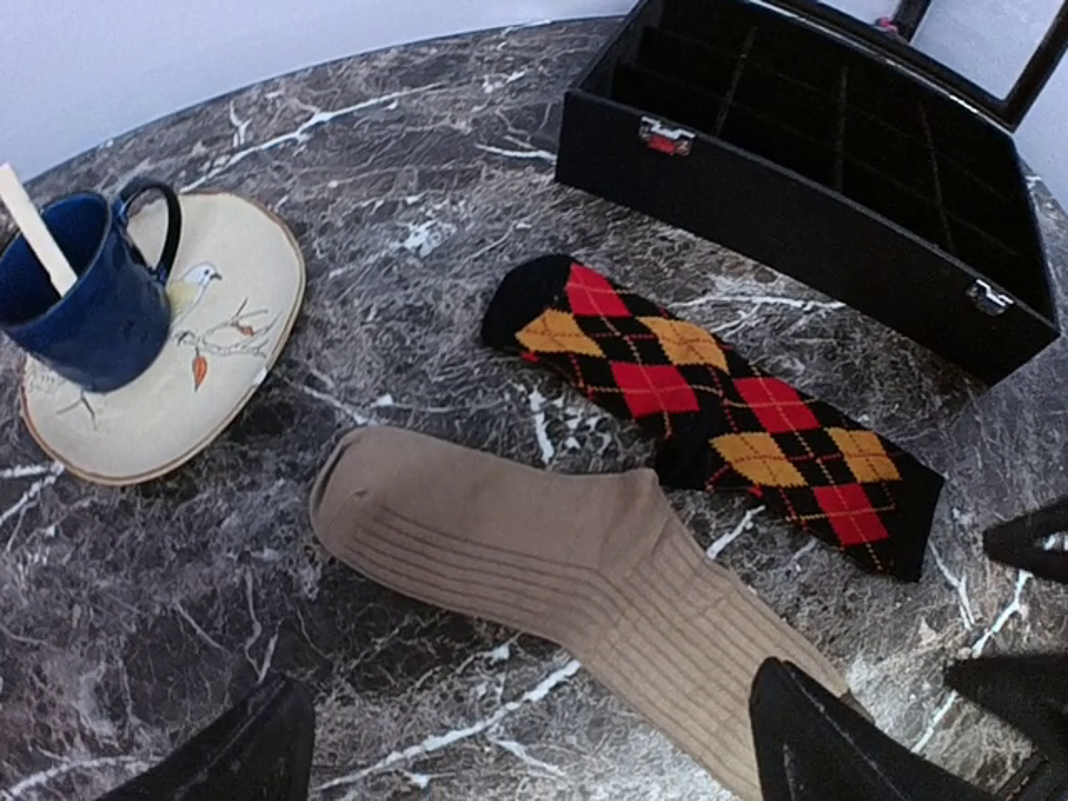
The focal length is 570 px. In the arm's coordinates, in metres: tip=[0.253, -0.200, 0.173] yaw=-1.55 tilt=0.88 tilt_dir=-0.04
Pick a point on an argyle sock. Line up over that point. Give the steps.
Argyle sock: at (740, 433)
Going straight down, the gripper lands at: (507, 683)
Gap right in the image ≈ 0.123 m
Gap up in the image ≈ 0.120 m
Image right, in the arm's axes = (cos(yaw), sin(yaw)) = (cos(-1.55), sin(-1.55)) = (0.021, -1.000)
Image up, in the arm's axes = (-sin(yaw), cos(yaw)) = (1.000, 0.021)
Move = gap right * image right + gap up * image up = 0.123 * (0.021, -1.000) + 0.120 * (1.000, 0.021) = (0.123, -0.120) m
Goal = tip + move = (0.253, -0.200) + (0.123, -0.120) = (0.376, -0.320) m
Length of the move = sqrt(0.123^2 + (-0.120)^2) = 0.172 m
Already lined up (within 0.02 m)? 0.172 >= 0.02, so no
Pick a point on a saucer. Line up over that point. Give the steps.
Saucer: at (236, 287)
Going straight down, the gripper lands at: (507, 683)
Gap right in the image ≈ -0.163 m
Gap up in the image ≈ 0.207 m
Image right, in the arm's axes = (cos(yaw), sin(yaw)) = (cos(-1.55), sin(-1.55)) = (0.021, -1.000)
Image up, in the arm's axes = (-sin(yaw), cos(yaw)) = (1.000, 0.021)
Move = gap right * image right + gap up * image up = -0.163 * (0.021, -1.000) + 0.207 * (1.000, 0.021) = (0.204, 0.167) m
Goal = tip + move = (0.253, -0.200) + (0.204, 0.167) = (0.457, -0.033) m
Length of the move = sqrt(0.204^2 + 0.167^2) = 0.264 m
Already lined up (within 0.02 m)? 0.264 >= 0.02, so no
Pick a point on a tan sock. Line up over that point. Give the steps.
Tan sock: at (584, 563)
Going straight down, the gripper lands at: (507, 683)
Gap right in the image ≈ 0.036 m
Gap up in the image ≈ 0.056 m
Image right, in the arm's axes = (cos(yaw), sin(yaw)) = (cos(-1.55), sin(-1.55)) = (0.021, -1.000)
Image up, in the arm's axes = (-sin(yaw), cos(yaw)) = (1.000, 0.021)
Move = gap right * image right + gap up * image up = 0.036 * (0.021, -1.000) + 0.056 * (1.000, 0.021) = (0.057, -0.035) m
Goal = tip + move = (0.253, -0.200) + (0.057, -0.035) = (0.310, -0.235) m
Length of the move = sqrt(0.057^2 + (-0.035)^2) = 0.067 m
Already lined up (within 0.02 m)? 0.067 >= 0.02, so no
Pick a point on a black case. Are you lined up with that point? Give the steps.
Black case: at (758, 129)
Going straight down, the gripper lands at: (507, 683)
Gap right in the image ≈ 0.169 m
Gap up in the image ≈ 0.325 m
Image right, in the arm's axes = (cos(yaw), sin(yaw)) = (cos(-1.55), sin(-1.55)) = (0.021, -1.000)
Image up, in the arm's axes = (-sin(yaw), cos(yaw)) = (1.000, 0.021)
Move = gap right * image right + gap up * image up = 0.169 * (0.021, -1.000) + 0.325 * (1.000, 0.021) = (0.329, -0.162) m
Goal = tip + move = (0.253, -0.200) + (0.329, -0.162) = (0.582, -0.362) m
Length of the move = sqrt(0.329^2 + (-0.162)^2) = 0.367 m
Lined up (within 0.02 m)? 0.367 >= 0.02, so no
